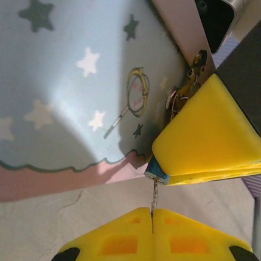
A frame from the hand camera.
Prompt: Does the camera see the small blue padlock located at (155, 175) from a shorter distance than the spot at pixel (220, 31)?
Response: Yep

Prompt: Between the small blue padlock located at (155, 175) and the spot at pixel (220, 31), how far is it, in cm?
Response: 9.9 cm

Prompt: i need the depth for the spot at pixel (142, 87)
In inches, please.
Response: 3.2 in

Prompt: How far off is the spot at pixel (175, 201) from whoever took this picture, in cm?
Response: 29.6 cm

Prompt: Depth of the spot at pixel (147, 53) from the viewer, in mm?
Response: 76 mm

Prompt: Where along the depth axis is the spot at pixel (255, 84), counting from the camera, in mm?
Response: 79 mm

